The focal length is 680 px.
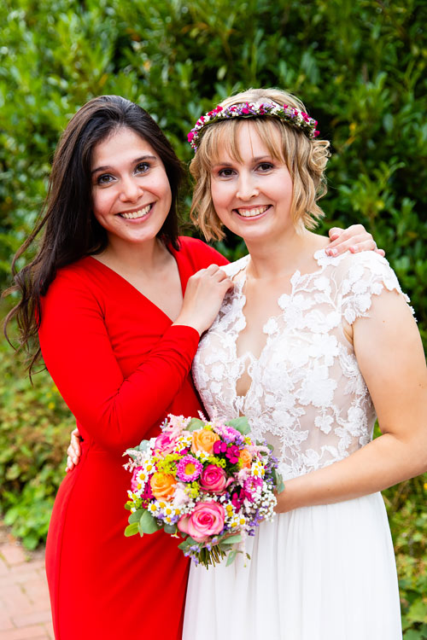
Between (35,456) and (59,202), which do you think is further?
(35,456)

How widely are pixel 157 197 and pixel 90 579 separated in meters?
1.40

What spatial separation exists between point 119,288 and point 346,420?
0.96 meters

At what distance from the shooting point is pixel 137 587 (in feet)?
7.91

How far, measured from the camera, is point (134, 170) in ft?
8.16

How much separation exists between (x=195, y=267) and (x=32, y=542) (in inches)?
115

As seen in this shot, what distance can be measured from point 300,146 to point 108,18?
365 centimetres

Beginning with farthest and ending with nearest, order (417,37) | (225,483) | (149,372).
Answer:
(417,37), (149,372), (225,483)

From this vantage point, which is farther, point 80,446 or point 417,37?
point 417,37

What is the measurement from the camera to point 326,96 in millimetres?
4133

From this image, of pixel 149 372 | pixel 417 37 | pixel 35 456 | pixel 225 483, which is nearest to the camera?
pixel 225 483

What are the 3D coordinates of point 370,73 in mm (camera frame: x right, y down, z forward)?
(970, -1525, 4223)

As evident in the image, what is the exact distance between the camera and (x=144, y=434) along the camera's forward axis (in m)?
2.39

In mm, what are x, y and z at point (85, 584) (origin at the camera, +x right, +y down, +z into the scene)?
(-452, 935, 2414)

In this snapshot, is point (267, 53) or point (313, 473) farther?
point (267, 53)

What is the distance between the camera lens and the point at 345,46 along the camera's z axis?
4.09 meters

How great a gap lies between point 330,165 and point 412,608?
2.47 metres

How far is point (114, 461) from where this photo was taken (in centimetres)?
245

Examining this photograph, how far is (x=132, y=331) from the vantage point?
97.0 inches

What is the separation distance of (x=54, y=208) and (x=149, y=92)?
2.47 metres

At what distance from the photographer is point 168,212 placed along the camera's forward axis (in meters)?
2.73

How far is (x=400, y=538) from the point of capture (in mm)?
3775

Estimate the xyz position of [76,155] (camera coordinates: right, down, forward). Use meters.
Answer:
(-0.48, -0.57, 2.38)
